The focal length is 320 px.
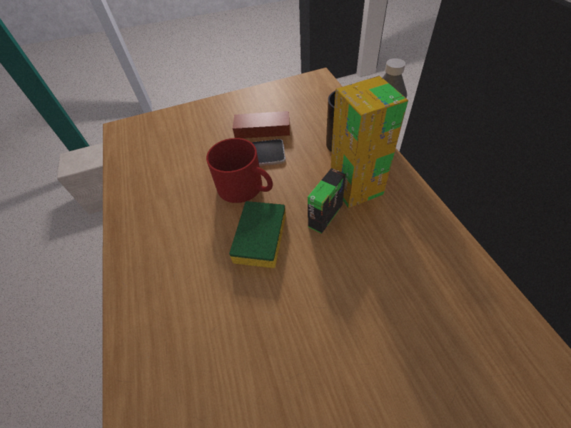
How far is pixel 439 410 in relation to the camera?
1.268ft

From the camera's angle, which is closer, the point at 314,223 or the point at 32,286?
the point at 314,223

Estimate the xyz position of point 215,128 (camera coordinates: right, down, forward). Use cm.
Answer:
(-16.0, -19.6, 74.5)

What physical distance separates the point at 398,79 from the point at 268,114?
11.37 inches

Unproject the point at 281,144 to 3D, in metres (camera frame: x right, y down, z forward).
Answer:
(-0.008, -0.147, 0.684)

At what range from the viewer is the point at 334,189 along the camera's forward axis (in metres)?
0.50

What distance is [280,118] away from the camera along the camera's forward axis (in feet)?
2.32

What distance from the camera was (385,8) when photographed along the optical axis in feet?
7.21

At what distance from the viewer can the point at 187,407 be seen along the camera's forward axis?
0.41 m

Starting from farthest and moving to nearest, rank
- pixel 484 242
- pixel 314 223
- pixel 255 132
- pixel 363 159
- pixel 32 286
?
pixel 32 286 → pixel 484 242 → pixel 255 132 → pixel 314 223 → pixel 363 159

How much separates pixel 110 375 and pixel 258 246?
0.865 ft

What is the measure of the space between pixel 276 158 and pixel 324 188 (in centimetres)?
19.0

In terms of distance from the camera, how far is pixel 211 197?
61.7 centimetres

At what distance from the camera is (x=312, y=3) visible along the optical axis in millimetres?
2077

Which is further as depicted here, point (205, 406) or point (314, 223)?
point (314, 223)

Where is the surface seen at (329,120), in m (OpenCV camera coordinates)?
(0.084, -0.179, 0.622)

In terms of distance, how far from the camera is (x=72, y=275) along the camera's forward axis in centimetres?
162.1

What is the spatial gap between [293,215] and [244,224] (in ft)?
0.31

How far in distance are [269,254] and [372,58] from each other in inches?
95.32

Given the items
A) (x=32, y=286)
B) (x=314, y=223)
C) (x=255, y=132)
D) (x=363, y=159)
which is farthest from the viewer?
(x=32, y=286)

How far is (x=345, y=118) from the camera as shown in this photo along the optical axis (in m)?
0.47

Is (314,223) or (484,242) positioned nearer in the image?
(314,223)

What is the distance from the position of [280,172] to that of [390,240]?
0.810ft
